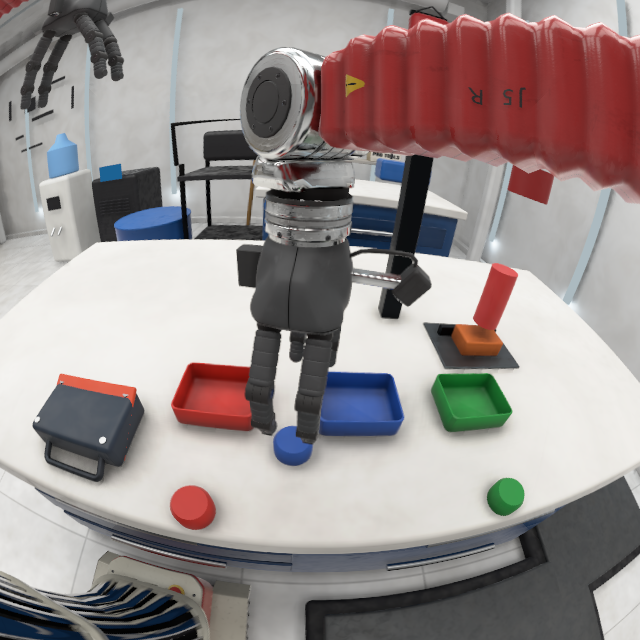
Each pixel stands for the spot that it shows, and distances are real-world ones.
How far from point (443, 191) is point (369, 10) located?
257.6 cm

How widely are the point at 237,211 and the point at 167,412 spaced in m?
3.70

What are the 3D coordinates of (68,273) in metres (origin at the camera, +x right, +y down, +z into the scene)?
(-0.769, -0.142, 0.686)

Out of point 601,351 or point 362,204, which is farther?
point 362,204

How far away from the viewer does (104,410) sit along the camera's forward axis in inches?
11.83

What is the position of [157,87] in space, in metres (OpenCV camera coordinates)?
(-2.033, -2.909, 2.574)

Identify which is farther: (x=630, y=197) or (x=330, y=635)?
(x=330, y=635)

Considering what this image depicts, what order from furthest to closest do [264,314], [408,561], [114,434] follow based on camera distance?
[408,561], [114,434], [264,314]

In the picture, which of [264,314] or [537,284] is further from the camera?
[537,284]

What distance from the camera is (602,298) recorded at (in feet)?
4.71

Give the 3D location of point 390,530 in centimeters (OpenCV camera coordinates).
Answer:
(7.6, 22.8, 26.4)

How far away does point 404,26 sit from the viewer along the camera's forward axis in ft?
7.38

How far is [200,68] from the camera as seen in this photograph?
8.245 feet

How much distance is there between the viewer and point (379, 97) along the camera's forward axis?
97 millimetres

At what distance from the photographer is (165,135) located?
2.96 m

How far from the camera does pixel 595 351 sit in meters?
0.57

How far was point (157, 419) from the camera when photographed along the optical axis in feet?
1.17

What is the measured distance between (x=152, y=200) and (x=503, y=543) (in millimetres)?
3500

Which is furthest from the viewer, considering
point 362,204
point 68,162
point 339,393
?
point 68,162

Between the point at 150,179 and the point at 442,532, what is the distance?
10.244 feet

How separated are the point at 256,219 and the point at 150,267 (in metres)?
3.05

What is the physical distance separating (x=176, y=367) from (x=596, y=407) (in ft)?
2.63

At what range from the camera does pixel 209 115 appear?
2.88 m
